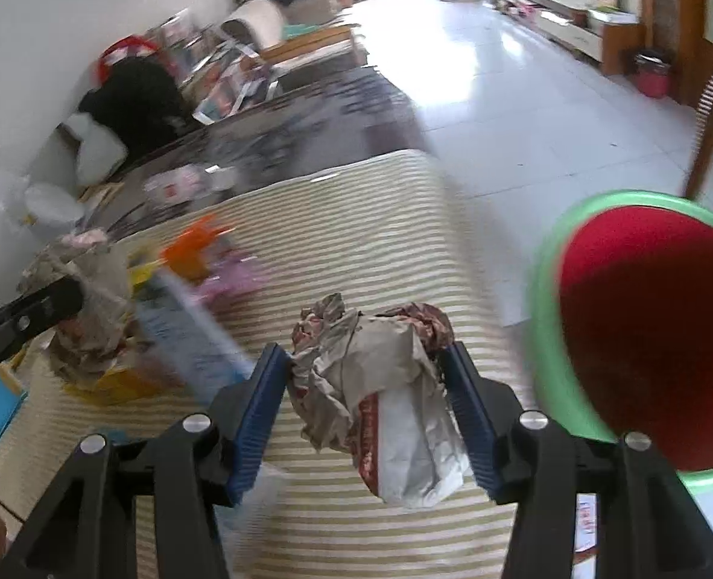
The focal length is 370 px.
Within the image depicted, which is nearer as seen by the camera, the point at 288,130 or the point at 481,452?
the point at 481,452

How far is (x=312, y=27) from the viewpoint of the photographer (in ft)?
7.411

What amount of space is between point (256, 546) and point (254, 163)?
1.700 feet

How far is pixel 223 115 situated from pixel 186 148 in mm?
751

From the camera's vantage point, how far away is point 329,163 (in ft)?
1.576

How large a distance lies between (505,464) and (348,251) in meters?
0.311

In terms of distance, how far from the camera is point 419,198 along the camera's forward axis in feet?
1.251

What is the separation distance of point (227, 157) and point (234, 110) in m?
1.002

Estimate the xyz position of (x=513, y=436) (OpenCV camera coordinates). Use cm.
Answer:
(3.5, 3.4, 7.3)

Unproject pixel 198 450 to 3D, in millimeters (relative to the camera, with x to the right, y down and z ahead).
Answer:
(-34, 36, 71)

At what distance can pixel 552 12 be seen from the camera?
1.892 meters

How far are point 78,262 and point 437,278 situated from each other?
26.9 cm

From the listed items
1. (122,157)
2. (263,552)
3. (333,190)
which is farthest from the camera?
(122,157)

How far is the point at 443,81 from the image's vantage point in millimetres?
2099

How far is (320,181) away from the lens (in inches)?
17.93

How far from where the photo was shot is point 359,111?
0.552 m

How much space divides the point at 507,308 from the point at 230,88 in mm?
1441

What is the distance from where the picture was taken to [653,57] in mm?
1276

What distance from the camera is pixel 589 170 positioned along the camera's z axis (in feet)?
4.237

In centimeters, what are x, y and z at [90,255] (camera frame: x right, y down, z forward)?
(-13.9, -1.4, 15.7)

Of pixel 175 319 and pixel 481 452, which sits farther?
pixel 175 319

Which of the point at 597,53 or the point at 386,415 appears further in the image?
the point at 597,53

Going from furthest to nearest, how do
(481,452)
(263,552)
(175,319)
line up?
(175,319) → (263,552) → (481,452)
